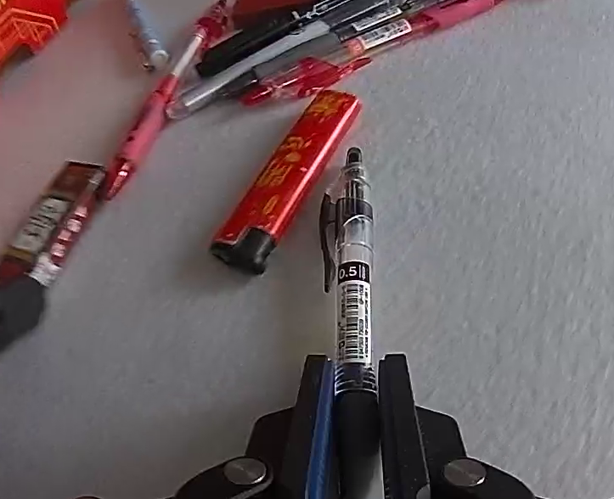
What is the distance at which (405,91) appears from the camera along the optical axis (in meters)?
0.164

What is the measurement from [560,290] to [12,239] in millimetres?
168

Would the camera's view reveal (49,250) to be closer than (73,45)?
Yes

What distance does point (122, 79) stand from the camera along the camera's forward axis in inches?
8.18

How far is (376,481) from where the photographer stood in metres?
0.094

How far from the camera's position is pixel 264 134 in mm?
165

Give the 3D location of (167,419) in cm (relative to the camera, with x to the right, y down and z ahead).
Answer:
(-3.3, 4.0, 11.5)

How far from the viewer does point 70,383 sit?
0.126 metres

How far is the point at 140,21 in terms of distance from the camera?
0.223m

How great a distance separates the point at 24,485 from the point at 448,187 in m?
0.138

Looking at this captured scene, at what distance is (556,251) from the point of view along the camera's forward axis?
0.119m

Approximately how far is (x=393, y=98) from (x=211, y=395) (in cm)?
10.6

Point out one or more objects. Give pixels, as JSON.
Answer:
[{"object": "clear-and-black gel pen", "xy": [352, 250]}]

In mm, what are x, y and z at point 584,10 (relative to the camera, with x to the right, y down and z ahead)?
(111, -98, 175)

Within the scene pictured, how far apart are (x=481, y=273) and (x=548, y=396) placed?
0.034 metres

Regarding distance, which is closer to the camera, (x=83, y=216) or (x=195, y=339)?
(x=195, y=339)

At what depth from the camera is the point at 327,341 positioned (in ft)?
0.391

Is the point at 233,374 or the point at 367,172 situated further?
the point at 367,172
